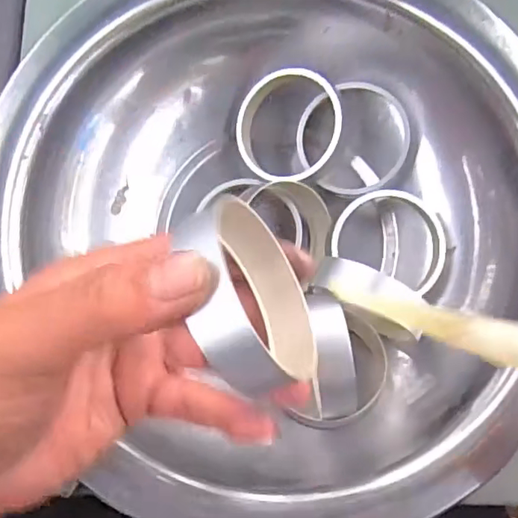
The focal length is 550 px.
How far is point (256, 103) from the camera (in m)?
0.309
